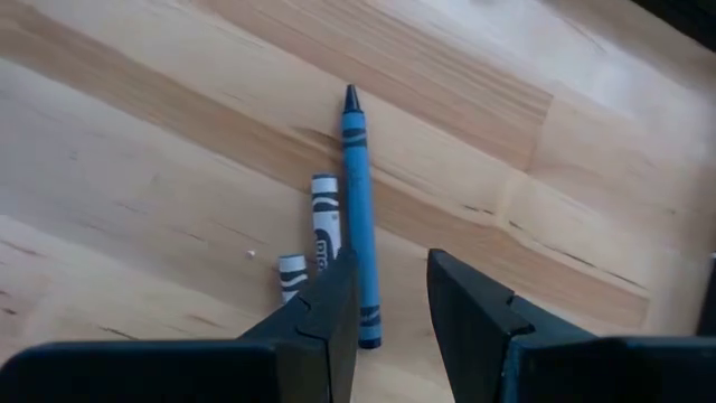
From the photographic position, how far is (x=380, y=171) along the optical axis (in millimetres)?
133

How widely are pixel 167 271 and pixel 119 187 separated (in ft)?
0.101

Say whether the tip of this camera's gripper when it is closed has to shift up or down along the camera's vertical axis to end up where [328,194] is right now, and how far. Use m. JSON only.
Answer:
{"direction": "up", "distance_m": 0.021}

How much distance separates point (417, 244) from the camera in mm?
134

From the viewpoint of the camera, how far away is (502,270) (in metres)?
0.140

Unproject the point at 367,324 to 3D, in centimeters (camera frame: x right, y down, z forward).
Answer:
(0.1, 4.2, 12.3)

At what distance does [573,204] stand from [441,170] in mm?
59

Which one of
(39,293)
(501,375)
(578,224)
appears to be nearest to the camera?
(501,375)

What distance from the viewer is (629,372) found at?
0.036m

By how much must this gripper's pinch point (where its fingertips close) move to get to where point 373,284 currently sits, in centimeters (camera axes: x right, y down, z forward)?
(-0.8, 1.0, 1.6)

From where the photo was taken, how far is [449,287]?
0.085 m

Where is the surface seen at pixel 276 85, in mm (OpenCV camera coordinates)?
(-31, -41, 128)

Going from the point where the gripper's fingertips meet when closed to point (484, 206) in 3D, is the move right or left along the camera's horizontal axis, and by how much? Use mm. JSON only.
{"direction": "right", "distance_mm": 36}

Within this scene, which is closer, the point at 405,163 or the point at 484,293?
the point at 484,293

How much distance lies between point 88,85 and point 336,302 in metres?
0.110

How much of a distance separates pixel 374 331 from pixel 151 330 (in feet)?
0.234

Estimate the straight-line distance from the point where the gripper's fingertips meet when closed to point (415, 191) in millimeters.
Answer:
35

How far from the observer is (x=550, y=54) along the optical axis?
15.3cm

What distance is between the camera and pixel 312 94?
0.130m

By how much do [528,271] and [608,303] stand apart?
0.039 metres

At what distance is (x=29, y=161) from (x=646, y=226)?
0.757 feet

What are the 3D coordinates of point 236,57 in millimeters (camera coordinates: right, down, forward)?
(-45, -50, 126)

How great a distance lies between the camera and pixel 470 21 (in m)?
0.146

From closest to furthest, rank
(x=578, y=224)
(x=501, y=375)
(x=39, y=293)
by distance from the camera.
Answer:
(x=501, y=375) < (x=39, y=293) < (x=578, y=224)

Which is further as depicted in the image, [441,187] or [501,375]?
[441,187]

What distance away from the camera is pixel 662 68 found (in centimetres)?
16.5

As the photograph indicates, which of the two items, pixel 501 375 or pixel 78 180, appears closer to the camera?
pixel 501 375
